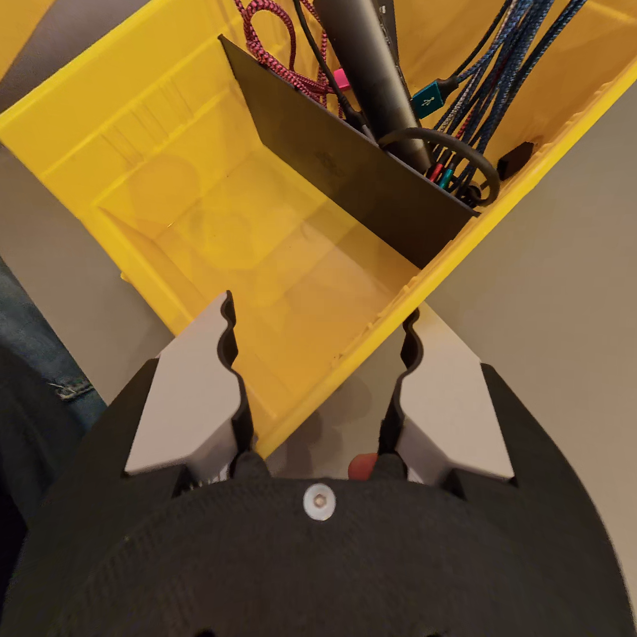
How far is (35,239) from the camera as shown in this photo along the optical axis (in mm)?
246

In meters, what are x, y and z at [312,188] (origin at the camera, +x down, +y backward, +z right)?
(-0.108, -0.222, -0.005)

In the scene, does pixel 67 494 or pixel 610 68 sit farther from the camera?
pixel 610 68

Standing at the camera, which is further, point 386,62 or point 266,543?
point 386,62

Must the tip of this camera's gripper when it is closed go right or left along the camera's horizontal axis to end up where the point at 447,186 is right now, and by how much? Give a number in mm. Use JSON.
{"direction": "right", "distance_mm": 72}

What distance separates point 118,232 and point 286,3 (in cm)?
19.0

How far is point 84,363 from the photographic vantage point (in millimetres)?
211

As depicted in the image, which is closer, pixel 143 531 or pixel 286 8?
pixel 143 531

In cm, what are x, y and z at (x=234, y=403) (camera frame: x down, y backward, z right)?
(2.3, -7.3, -2.3)

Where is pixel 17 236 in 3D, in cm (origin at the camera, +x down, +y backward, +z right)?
(-7.6, -24.9, -28.1)

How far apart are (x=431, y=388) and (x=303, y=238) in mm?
165

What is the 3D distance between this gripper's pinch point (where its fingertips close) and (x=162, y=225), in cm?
15.9

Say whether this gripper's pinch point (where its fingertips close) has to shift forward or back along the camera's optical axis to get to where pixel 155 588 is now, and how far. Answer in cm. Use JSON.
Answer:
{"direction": "back", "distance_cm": 11.3}

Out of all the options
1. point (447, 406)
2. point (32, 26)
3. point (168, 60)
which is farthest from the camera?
point (32, 26)

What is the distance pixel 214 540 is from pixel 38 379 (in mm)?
267

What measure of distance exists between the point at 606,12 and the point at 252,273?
0.244m

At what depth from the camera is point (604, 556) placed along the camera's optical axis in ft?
0.153

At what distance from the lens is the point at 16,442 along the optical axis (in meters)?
0.175

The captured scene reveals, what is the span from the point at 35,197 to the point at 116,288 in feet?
0.469

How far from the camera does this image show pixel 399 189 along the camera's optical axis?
14.8 centimetres

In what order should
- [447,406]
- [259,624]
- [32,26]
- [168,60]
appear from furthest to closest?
[32,26], [168,60], [447,406], [259,624]

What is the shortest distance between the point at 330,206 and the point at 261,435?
17.5 centimetres

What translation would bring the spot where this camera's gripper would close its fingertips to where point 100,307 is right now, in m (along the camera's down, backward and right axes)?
(0.005, -0.070, -0.182)

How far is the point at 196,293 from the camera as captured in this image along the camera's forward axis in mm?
204

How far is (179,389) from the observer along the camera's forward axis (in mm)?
77

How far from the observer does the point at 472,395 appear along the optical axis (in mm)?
76

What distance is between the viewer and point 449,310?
0.624 feet
